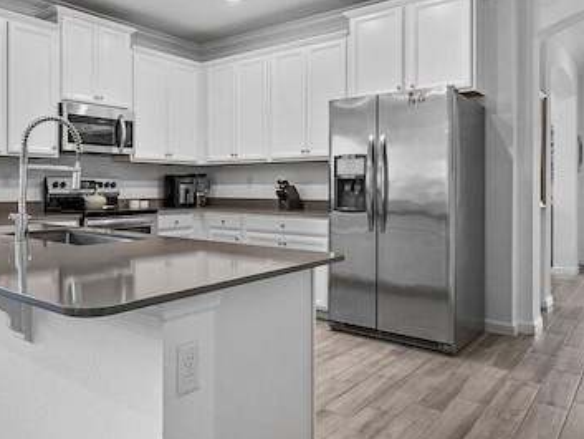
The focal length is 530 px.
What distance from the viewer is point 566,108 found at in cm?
757

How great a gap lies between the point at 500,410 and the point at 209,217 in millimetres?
3107

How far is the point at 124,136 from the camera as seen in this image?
14.8 feet

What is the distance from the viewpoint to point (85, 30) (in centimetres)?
419

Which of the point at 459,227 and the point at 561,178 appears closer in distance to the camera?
the point at 459,227

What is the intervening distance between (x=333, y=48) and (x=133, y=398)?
398 cm

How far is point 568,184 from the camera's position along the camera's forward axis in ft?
24.5

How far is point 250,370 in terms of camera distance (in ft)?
5.22

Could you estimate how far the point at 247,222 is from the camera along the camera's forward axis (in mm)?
4883

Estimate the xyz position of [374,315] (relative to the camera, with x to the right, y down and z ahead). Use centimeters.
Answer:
(58, 70, 403)

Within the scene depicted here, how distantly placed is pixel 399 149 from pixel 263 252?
2183 mm

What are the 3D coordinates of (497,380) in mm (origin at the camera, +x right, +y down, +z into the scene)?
(1176, 938, 3322)

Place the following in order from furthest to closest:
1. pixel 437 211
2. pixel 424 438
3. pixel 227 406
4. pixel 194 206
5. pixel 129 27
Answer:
pixel 194 206 > pixel 129 27 > pixel 437 211 > pixel 424 438 > pixel 227 406

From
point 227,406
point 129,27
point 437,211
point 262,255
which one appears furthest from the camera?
point 129,27

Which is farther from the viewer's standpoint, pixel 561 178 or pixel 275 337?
pixel 561 178

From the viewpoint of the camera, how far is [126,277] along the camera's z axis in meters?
1.35

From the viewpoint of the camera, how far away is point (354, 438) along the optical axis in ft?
8.11

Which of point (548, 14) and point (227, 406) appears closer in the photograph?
point (227, 406)

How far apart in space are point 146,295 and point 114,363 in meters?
0.33

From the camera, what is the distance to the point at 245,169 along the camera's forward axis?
5.66m

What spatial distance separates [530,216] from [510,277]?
0.49 m

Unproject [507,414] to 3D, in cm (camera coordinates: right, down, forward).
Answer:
(105, 97, 283)

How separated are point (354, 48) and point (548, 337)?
266cm
